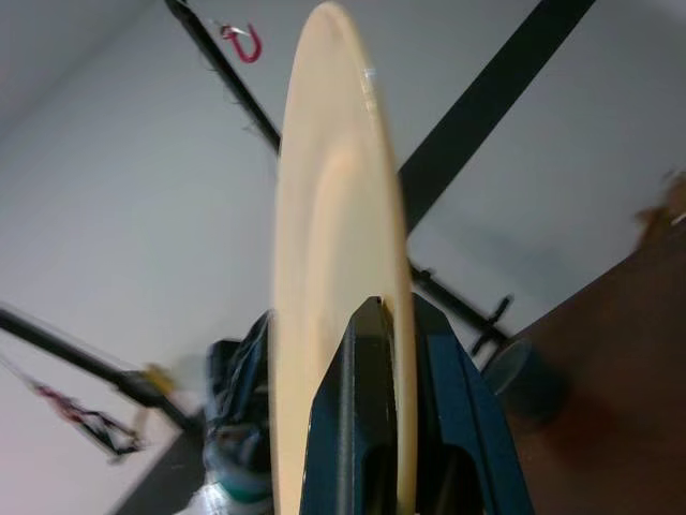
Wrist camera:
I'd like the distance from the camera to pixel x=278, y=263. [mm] Its depth is about 238 millimetres.
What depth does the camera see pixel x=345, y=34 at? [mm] The depth is 103 millimetres.
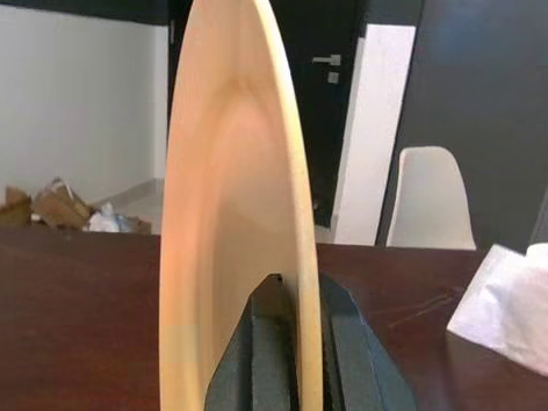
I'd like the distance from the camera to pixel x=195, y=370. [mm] Its depth is about 194 millimetres.
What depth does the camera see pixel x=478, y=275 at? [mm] The depth is 474 millimetres.
